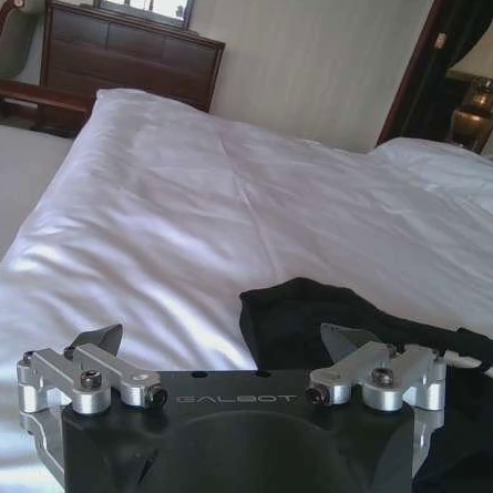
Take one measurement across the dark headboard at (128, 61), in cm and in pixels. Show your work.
True size ≈ 113.2 cm
Opposite edges: (44, 41), (214, 82)
Apparent size = √((214 − 44)² + (82 − 41)²) = 175 px
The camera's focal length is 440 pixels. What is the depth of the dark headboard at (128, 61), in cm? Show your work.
Depth = focal length × true size / apparent size = 440 × 113.2 / 175 = 284.6 cm
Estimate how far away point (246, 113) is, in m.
3.571
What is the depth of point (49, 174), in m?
1.168
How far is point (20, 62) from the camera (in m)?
2.993
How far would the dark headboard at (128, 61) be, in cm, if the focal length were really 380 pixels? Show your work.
Depth = focal length × true size / apparent size = 380 × 113.2 / 175 = 245.8 cm
